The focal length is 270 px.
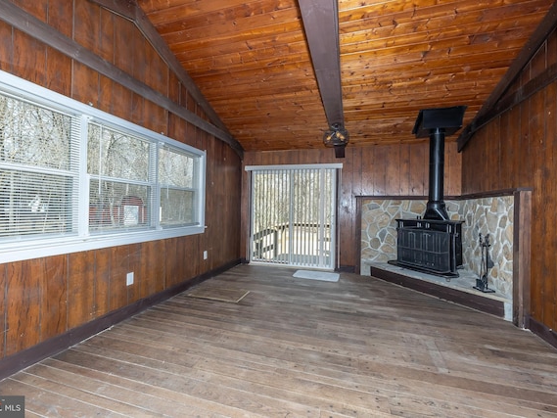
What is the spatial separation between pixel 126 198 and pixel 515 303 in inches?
166

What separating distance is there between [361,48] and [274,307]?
122 inches

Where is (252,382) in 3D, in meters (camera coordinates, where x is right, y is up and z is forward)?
(-0.18, -1.18, 1.80)

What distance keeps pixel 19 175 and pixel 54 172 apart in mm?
228

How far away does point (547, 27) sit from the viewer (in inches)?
99.2

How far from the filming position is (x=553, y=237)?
2.47 meters

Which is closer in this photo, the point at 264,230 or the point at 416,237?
the point at 416,237

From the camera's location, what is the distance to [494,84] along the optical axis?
3.32 m

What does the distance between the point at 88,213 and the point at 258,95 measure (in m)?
2.69

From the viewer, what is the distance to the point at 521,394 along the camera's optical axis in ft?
5.76

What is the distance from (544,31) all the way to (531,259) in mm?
2186

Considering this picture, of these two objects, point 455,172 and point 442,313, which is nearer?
point 442,313

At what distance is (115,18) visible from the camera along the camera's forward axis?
8.47 feet

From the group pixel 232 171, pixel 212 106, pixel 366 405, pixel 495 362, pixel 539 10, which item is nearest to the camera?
pixel 366 405

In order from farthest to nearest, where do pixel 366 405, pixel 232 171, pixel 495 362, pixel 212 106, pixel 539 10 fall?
pixel 232 171 > pixel 212 106 > pixel 539 10 > pixel 495 362 > pixel 366 405

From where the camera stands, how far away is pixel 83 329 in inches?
89.6

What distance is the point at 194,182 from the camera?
13.1ft

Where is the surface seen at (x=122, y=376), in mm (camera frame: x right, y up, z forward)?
(-1083, -1161, 1804)

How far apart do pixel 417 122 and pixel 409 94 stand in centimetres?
73

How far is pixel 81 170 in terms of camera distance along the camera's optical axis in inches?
88.1

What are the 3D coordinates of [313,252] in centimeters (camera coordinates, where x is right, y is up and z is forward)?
(68, -84, 522)

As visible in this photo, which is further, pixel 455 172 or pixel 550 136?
pixel 455 172

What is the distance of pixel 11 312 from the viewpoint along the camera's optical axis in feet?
5.88
